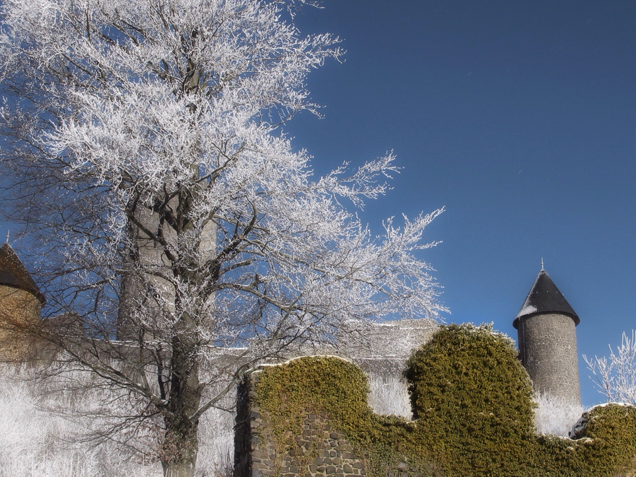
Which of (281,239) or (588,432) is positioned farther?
(281,239)

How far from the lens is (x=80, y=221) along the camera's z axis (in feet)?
39.0

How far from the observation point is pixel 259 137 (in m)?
11.2

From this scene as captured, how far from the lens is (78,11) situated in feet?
40.9

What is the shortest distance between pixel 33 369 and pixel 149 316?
11.7m

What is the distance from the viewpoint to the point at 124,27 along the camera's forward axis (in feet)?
41.9

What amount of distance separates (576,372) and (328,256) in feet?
58.3

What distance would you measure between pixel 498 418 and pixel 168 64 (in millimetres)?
7408

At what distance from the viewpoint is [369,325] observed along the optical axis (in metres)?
11.8

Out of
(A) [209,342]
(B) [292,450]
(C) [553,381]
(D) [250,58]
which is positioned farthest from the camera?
(C) [553,381]

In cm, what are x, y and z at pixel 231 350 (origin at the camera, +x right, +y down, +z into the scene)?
(-133, 173, 1245)

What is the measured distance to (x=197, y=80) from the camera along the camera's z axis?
510 inches

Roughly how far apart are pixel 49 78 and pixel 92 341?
14.0ft

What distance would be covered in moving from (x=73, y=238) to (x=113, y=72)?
8.30 feet

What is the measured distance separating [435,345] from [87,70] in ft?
22.2

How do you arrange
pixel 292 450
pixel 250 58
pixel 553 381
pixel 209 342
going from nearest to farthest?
pixel 292 450, pixel 209 342, pixel 250 58, pixel 553 381

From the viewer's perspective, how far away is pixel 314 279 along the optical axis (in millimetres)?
11468

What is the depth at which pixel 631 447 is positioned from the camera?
9.88 meters

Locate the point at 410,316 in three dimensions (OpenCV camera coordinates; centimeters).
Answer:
(140, 117, 1199)

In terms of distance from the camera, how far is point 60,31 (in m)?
12.3

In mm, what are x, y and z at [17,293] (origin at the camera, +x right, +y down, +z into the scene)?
(-7889, 1436, 21553)

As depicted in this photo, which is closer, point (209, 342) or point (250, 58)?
point (209, 342)

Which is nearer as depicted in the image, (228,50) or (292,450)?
(292,450)
